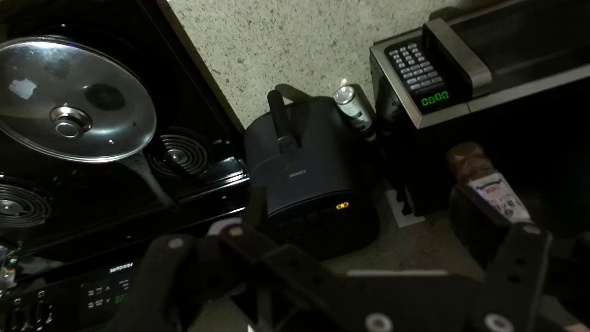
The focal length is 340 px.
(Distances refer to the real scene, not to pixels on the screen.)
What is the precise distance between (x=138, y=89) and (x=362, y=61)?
0.474m

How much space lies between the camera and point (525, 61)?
1.871 ft

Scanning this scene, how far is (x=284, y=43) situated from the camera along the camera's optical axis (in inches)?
27.46

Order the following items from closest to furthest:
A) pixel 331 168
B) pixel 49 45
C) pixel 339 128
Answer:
pixel 49 45
pixel 331 168
pixel 339 128

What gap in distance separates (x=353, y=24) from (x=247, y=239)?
67.6 cm

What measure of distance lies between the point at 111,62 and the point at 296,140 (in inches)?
14.02

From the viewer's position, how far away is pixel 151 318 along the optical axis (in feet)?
0.255

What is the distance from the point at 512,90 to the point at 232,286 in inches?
23.21

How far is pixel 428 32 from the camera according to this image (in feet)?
2.124

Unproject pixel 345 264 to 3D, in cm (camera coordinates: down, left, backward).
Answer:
(24.9, -12.2, -85.5)

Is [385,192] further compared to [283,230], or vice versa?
[385,192]

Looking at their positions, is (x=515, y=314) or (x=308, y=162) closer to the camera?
(x=515, y=314)

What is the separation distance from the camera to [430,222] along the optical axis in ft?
2.823

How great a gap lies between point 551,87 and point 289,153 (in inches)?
18.48

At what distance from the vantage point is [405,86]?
61.3cm

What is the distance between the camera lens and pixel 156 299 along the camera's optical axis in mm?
83

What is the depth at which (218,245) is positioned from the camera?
112mm

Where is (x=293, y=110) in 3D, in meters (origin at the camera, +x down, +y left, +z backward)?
(-0.130, 0.008, -0.789)

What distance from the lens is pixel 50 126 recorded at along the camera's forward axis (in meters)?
0.626

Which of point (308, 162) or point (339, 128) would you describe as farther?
point (339, 128)

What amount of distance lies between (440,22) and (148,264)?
0.699 meters

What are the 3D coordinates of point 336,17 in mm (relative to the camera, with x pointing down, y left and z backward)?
(-298, -78, -677)

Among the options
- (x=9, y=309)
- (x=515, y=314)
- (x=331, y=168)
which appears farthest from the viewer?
(x=9, y=309)
